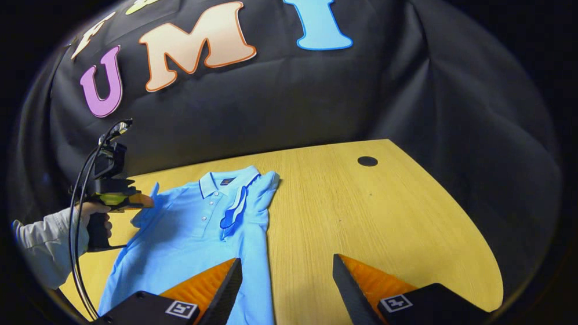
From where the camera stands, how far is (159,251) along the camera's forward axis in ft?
0.826

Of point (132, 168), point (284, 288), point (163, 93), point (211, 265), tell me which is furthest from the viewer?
point (132, 168)

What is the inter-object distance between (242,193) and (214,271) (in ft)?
0.955

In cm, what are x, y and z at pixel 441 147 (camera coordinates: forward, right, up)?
(62.4, 69.0, 10.3)

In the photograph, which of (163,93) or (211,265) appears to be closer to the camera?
(211,265)

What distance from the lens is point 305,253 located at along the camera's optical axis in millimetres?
240

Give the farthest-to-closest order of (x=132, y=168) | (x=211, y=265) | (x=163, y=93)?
1. (x=132, y=168)
2. (x=163, y=93)
3. (x=211, y=265)

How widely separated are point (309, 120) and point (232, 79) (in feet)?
0.889

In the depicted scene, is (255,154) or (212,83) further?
(255,154)

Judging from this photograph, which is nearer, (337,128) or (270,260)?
(270,260)

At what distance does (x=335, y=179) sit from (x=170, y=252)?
1.282 feet

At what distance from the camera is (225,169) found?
0.534 m

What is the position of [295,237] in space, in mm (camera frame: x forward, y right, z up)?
(272, 11, -134)

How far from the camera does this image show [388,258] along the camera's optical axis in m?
0.202

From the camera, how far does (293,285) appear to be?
0.624 ft

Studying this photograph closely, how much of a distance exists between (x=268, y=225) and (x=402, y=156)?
426 mm

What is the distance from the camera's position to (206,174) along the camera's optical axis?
52.8 centimetres

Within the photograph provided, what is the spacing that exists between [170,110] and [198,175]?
0.857 feet

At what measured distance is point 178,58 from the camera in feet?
1.277

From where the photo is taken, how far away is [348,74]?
1.614 ft

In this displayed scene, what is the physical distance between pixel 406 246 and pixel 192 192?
0.484 meters

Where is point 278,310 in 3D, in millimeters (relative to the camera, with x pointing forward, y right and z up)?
(156, -12, -204)

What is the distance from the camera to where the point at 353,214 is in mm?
299
